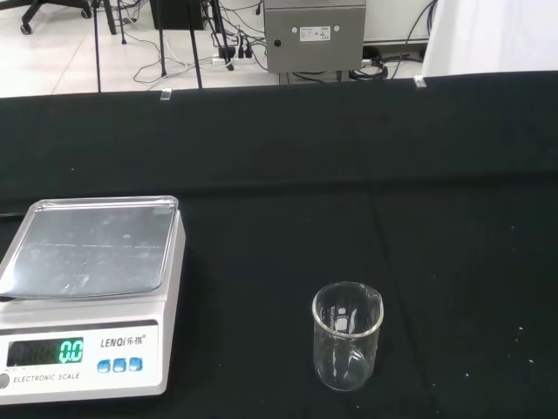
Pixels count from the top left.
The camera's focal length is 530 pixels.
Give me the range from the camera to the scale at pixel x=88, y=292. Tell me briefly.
It's roughly 55.8 centimetres from the lens.
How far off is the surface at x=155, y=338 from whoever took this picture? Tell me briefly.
Its depth is about 54.3 centimetres.
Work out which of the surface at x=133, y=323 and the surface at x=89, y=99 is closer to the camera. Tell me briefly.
Pretty sure it's the surface at x=133, y=323.
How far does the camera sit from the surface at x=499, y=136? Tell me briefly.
Looks like 91.1 centimetres.
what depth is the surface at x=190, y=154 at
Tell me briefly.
Roughly 86.4 centimetres.
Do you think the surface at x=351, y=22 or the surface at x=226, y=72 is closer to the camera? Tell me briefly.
Looks like the surface at x=351, y=22.
